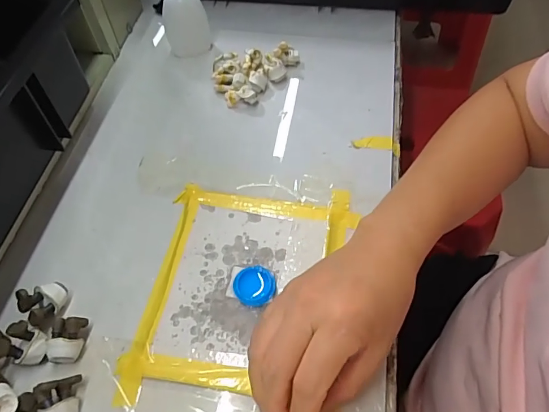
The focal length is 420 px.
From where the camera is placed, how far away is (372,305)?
0.738ft

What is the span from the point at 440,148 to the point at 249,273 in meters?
0.18

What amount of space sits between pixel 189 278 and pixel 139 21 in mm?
348

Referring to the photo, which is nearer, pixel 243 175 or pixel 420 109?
pixel 243 175

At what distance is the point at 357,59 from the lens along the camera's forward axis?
454 mm

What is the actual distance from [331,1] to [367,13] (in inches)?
1.77

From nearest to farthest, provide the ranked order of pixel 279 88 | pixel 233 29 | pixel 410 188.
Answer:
pixel 410 188
pixel 279 88
pixel 233 29

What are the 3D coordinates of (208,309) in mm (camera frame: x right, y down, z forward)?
(-47, 73, 298)

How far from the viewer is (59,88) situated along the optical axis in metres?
0.40

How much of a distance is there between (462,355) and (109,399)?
27.5cm

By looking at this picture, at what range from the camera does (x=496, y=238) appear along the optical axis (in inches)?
21.56

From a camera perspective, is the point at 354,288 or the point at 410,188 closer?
the point at 354,288

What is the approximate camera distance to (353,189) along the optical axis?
0.35 m

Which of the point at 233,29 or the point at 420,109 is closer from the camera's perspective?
the point at 233,29

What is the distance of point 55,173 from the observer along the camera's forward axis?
0.37 meters

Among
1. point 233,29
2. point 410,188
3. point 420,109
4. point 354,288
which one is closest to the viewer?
point 354,288

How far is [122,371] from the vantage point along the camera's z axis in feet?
0.91

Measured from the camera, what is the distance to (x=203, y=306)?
29.9 centimetres

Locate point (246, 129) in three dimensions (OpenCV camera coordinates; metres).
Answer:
(-0.026, -0.073, 0.400)

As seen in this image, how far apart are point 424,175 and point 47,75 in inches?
13.59

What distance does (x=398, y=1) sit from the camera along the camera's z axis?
47.9 cm

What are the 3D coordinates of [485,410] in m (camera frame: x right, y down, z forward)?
(0.156, 0.150, 0.308)

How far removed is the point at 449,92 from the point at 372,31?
358mm
